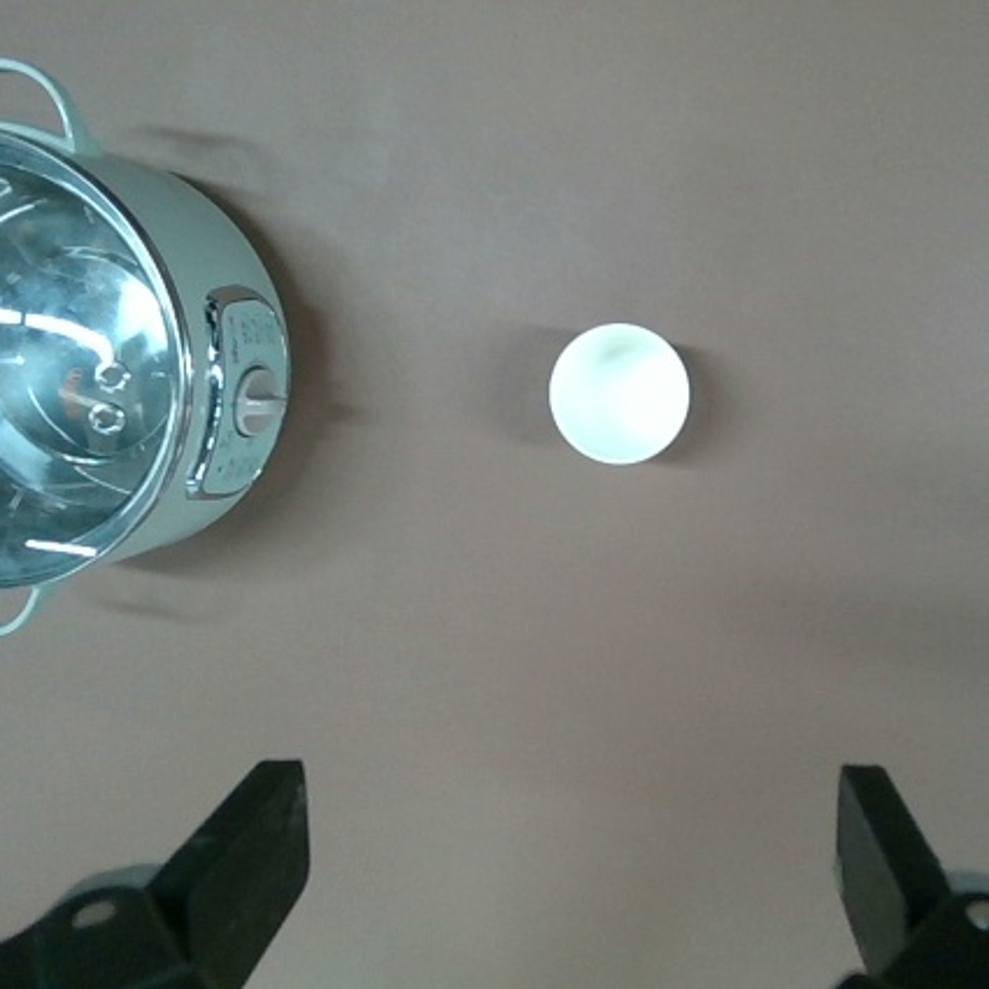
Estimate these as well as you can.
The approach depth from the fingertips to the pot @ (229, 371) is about 33.0cm.
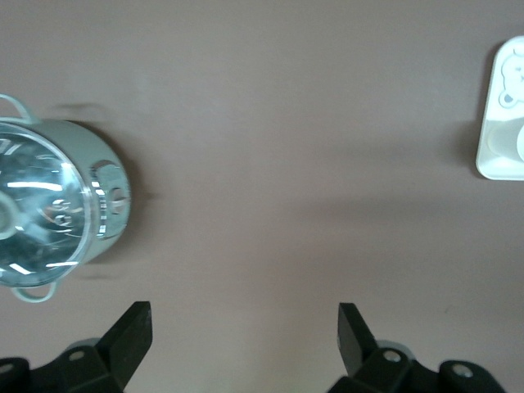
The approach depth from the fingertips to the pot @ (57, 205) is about 32.1cm.
